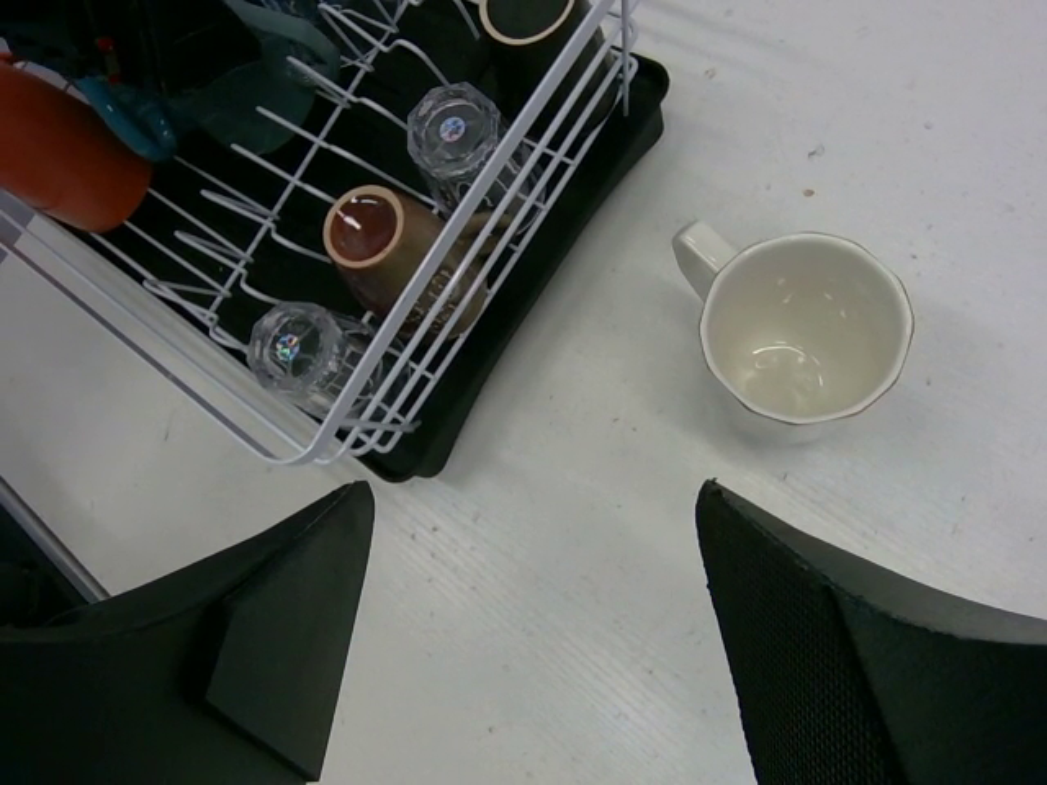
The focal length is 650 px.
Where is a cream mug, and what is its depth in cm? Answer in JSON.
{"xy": [800, 336], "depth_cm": 33.8}
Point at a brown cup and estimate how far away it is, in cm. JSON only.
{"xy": [378, 237], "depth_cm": 29.1}
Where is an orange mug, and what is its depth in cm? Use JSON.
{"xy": [66, 164], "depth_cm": 41.4}
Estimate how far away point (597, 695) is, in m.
0.36
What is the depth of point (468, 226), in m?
0.32
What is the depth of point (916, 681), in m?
0.06
